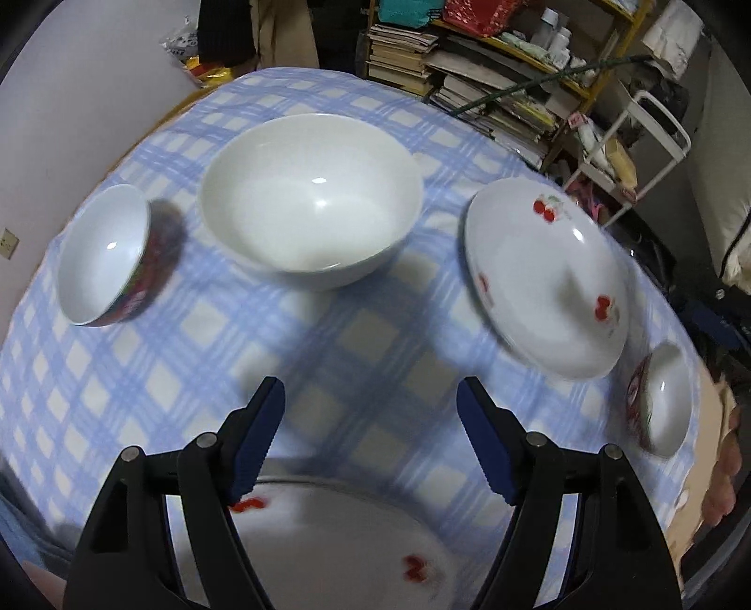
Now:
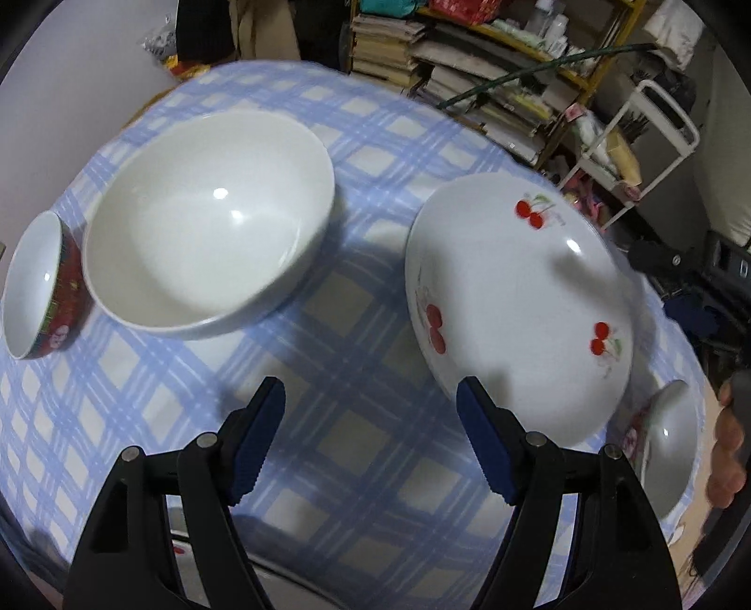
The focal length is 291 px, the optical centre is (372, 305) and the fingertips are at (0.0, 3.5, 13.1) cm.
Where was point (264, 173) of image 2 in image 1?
[353, 169]
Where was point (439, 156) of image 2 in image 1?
[473, 163]
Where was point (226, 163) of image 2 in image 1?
[319, 157]
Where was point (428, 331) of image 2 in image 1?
[483, 291]
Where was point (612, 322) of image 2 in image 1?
[612, 295]
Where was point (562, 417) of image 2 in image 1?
[576, 367]
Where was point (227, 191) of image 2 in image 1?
[325, 180]
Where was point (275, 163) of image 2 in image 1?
[363, 162]
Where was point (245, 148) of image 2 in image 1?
[336, 148]
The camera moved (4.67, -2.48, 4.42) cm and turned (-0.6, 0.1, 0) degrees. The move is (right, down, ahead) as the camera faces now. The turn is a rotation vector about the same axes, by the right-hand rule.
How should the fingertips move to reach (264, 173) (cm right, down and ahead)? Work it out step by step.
Match in image 1: (353, 169)
Lens distortion: too large to triangulate
Depth ≈ 14.9 cm
Right of the camera ≈ -6.3 cm
Down from the camera ≈ -7.7 cm
Offset = (right, down, depth) − fingertips = (-6.3, -7.7, 14.9) − (0.0, 3.5, 13.1) = (-6.3, -11.2, 1.8) cm
Between the fingers? no
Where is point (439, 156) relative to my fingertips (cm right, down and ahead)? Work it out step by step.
Match in image 1: (473, 163)
Lens distortion: too large to triangulate
Depth ≈ 20.7 cm
Right of the camera ≈ 5.4 cm
Down from the camera ≈ -12.0 cm
Offset = (right, down, depth) − fingertips = (5.4, -12.0, 20.7) − (0.0, 3.5, 13.1) = (5.4, -15.5, 7.6) cm
Between the fingers? no
